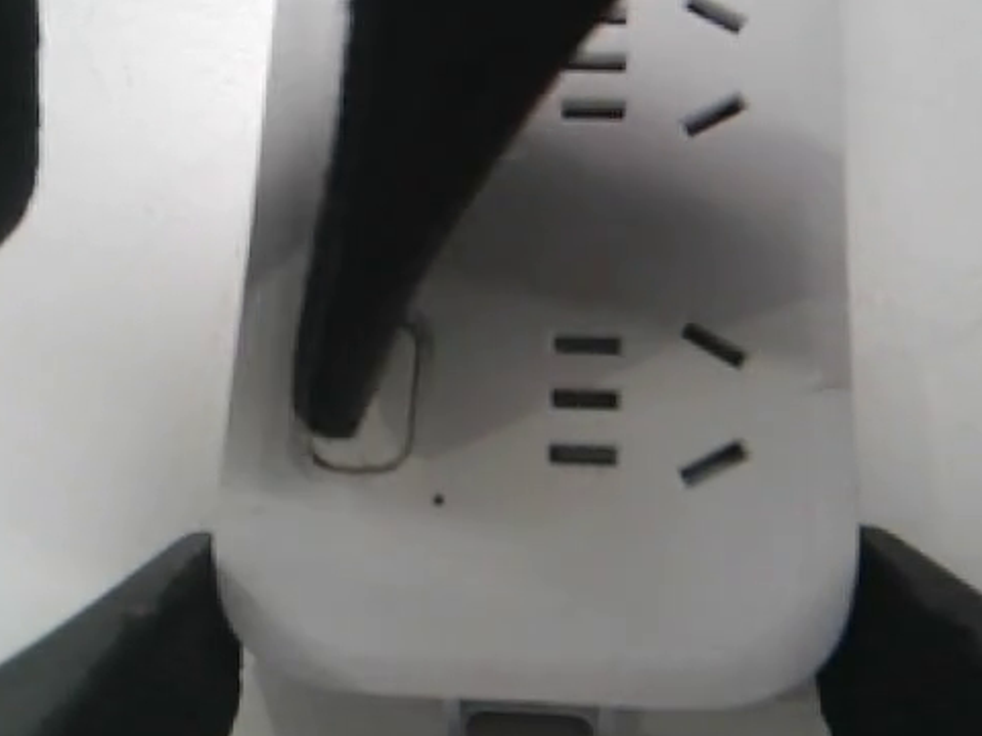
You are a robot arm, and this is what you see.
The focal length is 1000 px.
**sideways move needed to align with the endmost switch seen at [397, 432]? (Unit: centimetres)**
1.5 centimetres to the left

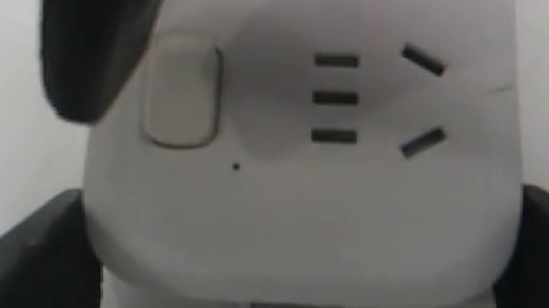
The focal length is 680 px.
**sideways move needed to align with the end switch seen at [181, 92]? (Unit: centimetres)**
1.9 centimetres to the left

